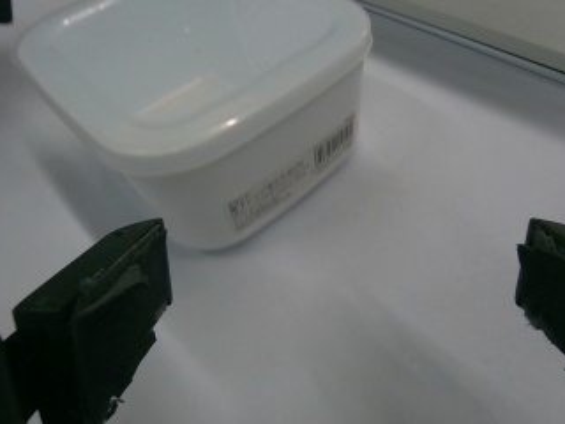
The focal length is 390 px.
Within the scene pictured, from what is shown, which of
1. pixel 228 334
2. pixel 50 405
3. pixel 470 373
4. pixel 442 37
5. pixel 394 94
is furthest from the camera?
pixel 442 37

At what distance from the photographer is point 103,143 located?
117 millimetres

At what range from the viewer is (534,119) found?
0.19m

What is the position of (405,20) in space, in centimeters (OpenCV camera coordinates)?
(8.4, -13.1, 25.6)

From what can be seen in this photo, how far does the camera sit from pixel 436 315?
0.14 m

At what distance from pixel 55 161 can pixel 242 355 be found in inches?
6.00

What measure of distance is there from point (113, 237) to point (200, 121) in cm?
4.8

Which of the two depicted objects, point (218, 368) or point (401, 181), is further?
point (401, 181)

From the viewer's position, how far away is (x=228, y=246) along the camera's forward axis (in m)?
0.16

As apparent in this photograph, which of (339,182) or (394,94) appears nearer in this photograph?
(339,182)

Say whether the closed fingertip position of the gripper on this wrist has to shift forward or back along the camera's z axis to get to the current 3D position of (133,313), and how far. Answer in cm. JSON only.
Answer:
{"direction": "back", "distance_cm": 3.6}

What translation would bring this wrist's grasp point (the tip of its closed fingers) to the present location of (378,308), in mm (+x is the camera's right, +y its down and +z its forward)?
(19, 30, 31)

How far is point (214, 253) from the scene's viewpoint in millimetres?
166

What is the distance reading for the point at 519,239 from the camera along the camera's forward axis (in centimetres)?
15.0

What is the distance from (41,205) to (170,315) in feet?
0.32

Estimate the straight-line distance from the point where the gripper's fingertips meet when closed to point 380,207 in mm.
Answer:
64

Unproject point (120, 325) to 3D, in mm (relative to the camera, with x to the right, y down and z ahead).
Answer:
(-29, 21, 72)

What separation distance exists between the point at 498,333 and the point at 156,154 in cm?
12.8

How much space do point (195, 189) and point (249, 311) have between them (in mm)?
51

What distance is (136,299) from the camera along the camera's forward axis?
3.02 inches

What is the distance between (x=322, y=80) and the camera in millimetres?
130

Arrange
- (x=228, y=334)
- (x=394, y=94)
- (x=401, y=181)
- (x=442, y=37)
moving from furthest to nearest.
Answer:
(x=442, y=37), (x=394, y=94), (x=401, y=181), (x=228, y=334)

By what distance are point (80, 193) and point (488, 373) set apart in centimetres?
19.5

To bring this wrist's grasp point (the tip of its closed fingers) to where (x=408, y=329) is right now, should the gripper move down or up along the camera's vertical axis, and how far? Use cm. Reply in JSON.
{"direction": "down", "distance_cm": 3.6}

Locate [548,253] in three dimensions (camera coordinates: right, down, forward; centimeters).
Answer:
(5.4, 0.8, 7.4)

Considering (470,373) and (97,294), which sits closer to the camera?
(97,294)

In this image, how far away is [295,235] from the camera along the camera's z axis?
166 mm
